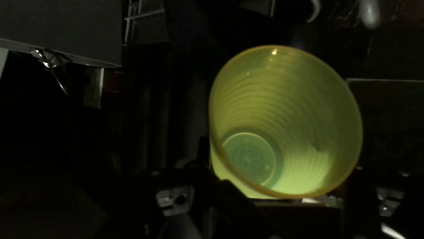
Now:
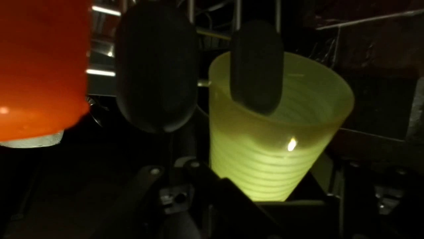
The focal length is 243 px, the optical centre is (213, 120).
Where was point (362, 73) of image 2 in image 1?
[391, 25]
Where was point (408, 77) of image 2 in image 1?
out of view
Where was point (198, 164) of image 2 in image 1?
on the gripper
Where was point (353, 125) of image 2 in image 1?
[383, 75]
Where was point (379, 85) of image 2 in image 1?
[411, 34]
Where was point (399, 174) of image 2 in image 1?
on the gripper
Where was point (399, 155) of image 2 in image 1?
out of view
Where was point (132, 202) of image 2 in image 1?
on the gripper
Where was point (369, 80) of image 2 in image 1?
[400, 31]
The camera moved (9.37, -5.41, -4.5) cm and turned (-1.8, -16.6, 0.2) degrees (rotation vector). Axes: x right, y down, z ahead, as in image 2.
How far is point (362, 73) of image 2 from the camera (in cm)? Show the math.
Match in image 1: (391, 25)
Lens distortion: small
Without the rotation = (391, 25) rotated by (1.8, 16.6, -0.2) degrees = (538, -19)
Shift in x = 538 - 362 = 176 px
Pixels from centre = 538 - 213 = 325 px
Depth = (focal length * move right - pixels from centre * move ahead) / shift = (243 * 9.37 - 325 * (-4.5)) / 176 = (2276.91 - (-1462.5)) / 176 = 3739.41 / 176 = 21.2 cm
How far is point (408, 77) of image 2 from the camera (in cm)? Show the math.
Match in image 1: out of view, so can't triangulate
Depth ≈ 18.3 cm
